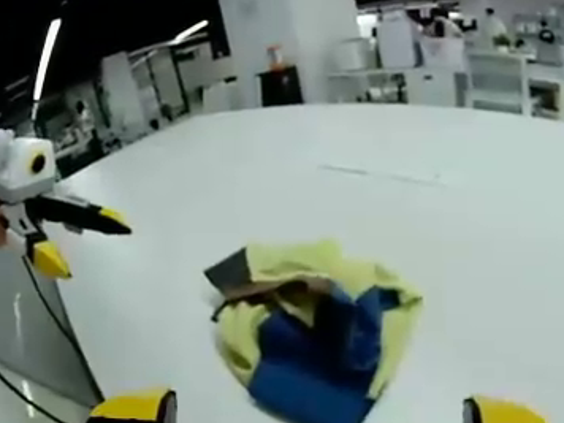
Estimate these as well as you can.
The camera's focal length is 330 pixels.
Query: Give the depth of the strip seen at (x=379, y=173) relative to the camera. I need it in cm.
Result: 59.8 cm
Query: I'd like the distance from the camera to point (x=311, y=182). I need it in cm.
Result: 63.1 cm
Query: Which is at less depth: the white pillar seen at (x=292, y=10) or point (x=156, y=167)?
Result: Point (x=156, y=167)
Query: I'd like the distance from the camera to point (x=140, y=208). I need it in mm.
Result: 774 mm
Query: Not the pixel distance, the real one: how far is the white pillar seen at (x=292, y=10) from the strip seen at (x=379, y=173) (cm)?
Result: 281.2 cm
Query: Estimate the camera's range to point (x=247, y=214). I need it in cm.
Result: 58.5 cm
